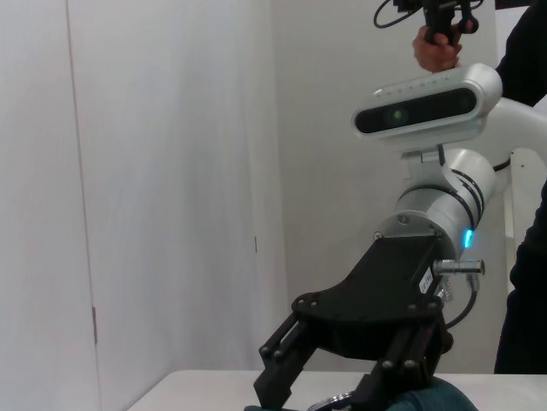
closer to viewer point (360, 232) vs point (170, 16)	point (170, 16)
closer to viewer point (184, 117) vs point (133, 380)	point (133, 380)
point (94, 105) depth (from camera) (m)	0.629
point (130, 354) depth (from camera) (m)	0.685
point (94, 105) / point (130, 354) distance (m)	0.317
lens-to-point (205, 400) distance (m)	0.700
